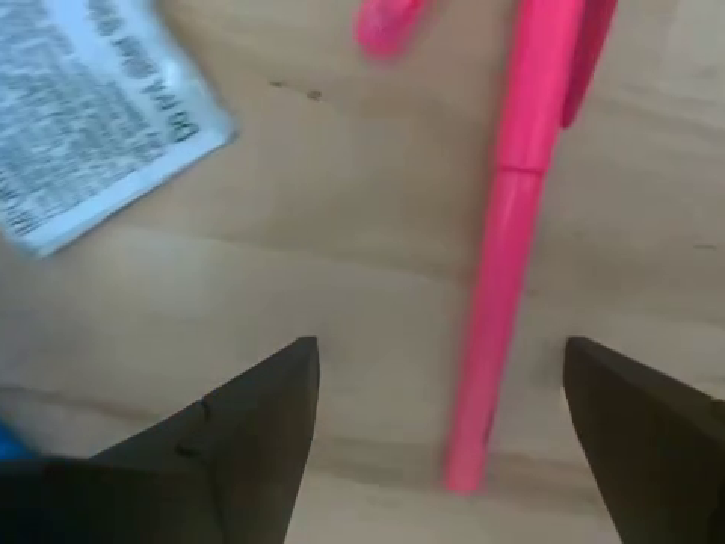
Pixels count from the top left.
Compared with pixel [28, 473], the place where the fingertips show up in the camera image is higher.
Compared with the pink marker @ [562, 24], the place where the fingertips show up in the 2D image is lower.
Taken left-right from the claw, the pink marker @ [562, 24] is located 2.0 cm to the right.
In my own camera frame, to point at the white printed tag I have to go up.
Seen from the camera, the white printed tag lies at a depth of 10.6 cm.
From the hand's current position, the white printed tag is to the left.
